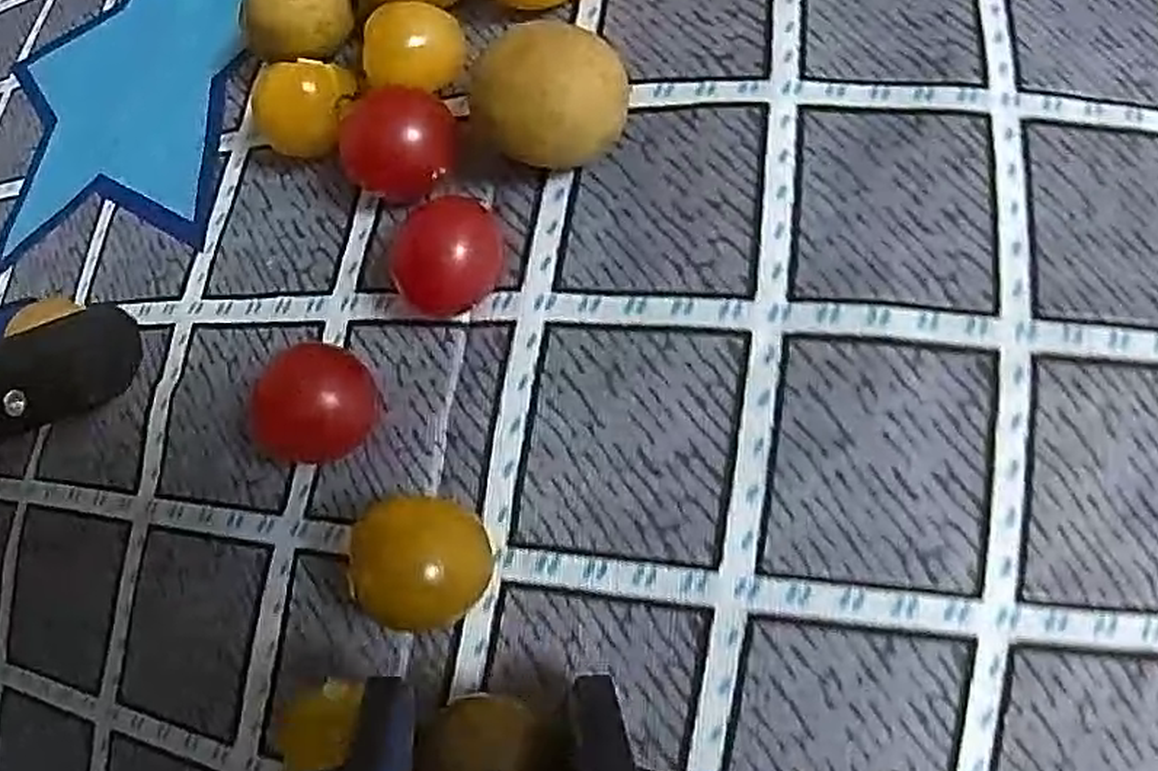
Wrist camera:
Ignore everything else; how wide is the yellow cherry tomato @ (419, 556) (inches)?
0.9 inches.
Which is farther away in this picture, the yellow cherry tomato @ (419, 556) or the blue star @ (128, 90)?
The blue star.
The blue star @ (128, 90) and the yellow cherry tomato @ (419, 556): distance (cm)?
16.9 centimeters.
